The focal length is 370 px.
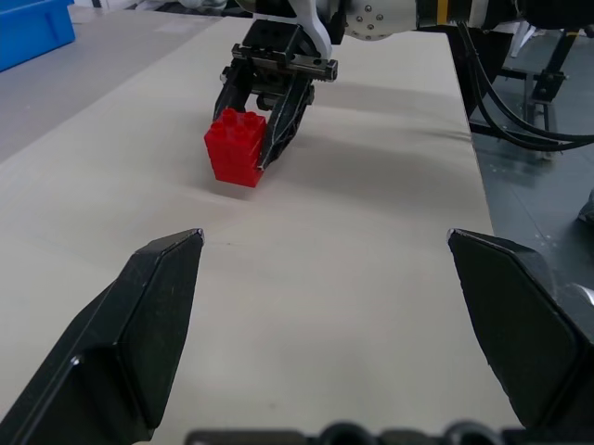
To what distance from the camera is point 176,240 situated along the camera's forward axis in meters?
0.087

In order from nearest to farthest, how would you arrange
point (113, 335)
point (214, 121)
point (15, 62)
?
1. point (113, 335)
2. point (214, 121)
3. point (15, 62)

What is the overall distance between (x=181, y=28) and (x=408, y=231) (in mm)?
576

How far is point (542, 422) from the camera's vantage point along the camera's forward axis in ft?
0.216

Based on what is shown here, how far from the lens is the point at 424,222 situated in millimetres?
253

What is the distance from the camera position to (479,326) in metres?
0.088

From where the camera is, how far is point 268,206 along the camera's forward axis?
0.261 m

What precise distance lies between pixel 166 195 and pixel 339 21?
191 mm

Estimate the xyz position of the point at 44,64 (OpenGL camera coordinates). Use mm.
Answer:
(-341, 217, -488)

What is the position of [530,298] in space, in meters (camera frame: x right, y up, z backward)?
(0.045, -0.014, -0.069)

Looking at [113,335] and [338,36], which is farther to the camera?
[338,36]

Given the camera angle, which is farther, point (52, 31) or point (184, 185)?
point (52, 31)

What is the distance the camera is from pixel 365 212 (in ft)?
0.848

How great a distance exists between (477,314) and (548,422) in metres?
0.028

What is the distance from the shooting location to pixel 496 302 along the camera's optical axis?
8.1cm

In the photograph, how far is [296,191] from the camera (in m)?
0.273

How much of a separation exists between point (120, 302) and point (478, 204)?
267 mm

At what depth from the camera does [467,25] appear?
0.279m

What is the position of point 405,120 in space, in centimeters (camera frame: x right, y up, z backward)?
(10.9, 10.5, -36.7)

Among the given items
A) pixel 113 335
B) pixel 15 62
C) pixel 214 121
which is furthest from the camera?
pixel 15 62

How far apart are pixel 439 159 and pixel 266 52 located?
0.169m

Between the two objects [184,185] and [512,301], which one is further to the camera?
[184,185]
